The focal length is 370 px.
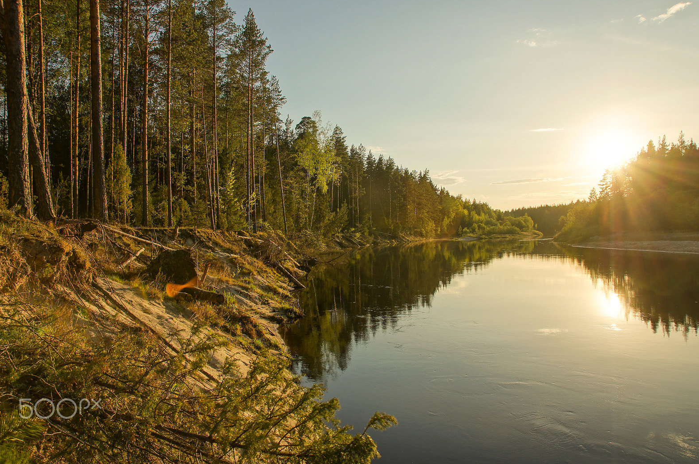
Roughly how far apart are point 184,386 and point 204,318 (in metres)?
5.71

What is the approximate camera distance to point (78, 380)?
10.4 feet

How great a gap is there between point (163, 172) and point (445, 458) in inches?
1266

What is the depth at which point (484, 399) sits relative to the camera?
320 inches

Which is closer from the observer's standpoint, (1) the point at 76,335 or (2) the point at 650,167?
(1) the point at 76,335

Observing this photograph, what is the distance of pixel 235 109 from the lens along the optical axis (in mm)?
31698

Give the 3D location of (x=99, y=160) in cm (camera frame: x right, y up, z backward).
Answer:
(-811, 233, -1203)

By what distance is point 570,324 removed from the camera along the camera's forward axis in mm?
14200

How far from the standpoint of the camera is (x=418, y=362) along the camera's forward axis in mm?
10330

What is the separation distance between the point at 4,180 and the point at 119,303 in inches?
396

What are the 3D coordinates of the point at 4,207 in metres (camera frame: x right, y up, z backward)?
(-6.78, 0.49, -7.26)

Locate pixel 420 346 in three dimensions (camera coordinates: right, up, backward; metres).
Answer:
(2.23, -3.59, -11.68)

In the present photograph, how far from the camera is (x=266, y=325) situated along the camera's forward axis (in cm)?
1261

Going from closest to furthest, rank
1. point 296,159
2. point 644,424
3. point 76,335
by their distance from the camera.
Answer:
point 76,335 < point 644,424 < point 296,159

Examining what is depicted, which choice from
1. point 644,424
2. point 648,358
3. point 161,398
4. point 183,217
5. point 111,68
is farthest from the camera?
point 111,68

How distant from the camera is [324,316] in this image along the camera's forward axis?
50.8 ft

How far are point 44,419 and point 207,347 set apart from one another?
4.81 feet

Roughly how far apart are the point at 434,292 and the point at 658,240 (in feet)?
162

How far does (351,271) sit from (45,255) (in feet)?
83.1

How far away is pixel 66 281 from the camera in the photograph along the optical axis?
596 centimetres

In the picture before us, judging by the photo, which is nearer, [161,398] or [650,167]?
[161,398]

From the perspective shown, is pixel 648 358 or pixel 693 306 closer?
pixel 648 358

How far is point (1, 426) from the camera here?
262 centimetres
